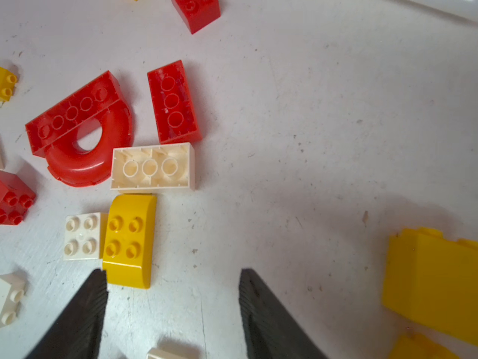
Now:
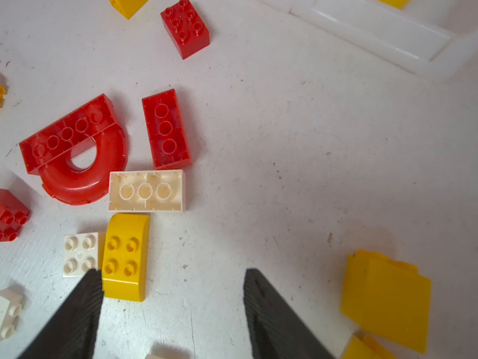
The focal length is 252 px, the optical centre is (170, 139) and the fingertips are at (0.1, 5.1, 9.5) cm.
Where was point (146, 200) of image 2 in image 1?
[151, 177]
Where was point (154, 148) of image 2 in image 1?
[160, 121]
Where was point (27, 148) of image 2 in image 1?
[33, 129]
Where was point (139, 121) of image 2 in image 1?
[145, 99]
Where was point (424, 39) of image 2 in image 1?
out of view
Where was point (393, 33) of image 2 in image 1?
out of view
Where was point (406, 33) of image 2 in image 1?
out of view
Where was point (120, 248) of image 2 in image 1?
[123, 228]
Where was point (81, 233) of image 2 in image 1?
[83, 214]
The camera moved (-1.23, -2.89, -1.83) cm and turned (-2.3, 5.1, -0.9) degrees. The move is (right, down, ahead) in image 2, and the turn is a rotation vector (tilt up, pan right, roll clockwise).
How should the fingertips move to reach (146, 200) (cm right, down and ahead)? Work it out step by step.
In image 1: (151, 177)
Lens distortion: small
With the camera's turn undone = (151, 177) rotated by (2.3, -5.1, 0.9) degrees = (128, 167)
Parallax in y = 167 - 200 = -33 px
Pixels from centre = 167 - 139 = 28 px
Depth = (focal length × move down - pixels from centre × move ahead) / parallax = (252 × (-2.89) - 28 × (-1.83)) / (-33) = (-728.28 - (-51.24)) / (-33) = -677.04 / (-33) = 20.5 cm
Right of the camera ≈ -2.0 cm
Down from the camera ≈ 4.6 cm
Offset = (right, down, depth) - fingertips = (-2.0, 4.6, 20.5) - (0.1, 5.1, 9.5) = (-2.1, -0.5, 11.0) cm
Would the fingertips close on that exact spot? no
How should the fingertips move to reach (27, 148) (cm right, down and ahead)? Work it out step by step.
In image 1: (33, 129)
Lens distortion: small
With the camera's turn undone = (33, 129) rotated by (2.3, -5.1, 0.9) degrees = (2, 116)
Parallax in y = 116 - 148 = -32 px
Pixels from centre = 116 - 139 = -23 px
Depth = (focal length × move down - pixels from centre × move ahead) / parallax = (252 × (-2.89) - (-23) × (-1.83)) / (-32) = (-728.28 - 42.09) / (-32) = -770.37 / (-32) = 24.1 cm
Right of the camera = (x - centre x) × depth / focal length = (27 - 170) × 24.1 / 252 = -13.7 cm
Down from the camera = (y - centre y) × depth / focal length = (148 - 139) × 24.1 / 252 = 0.9 cm
Offset = (right, down, depth) - fingertips = (-13.7, 0.9, 24.1) - (0.1, 5.1, 9.5) = (-13.8, -4.2, 14.6) cm
Would the fingertips close on that exact spot? no
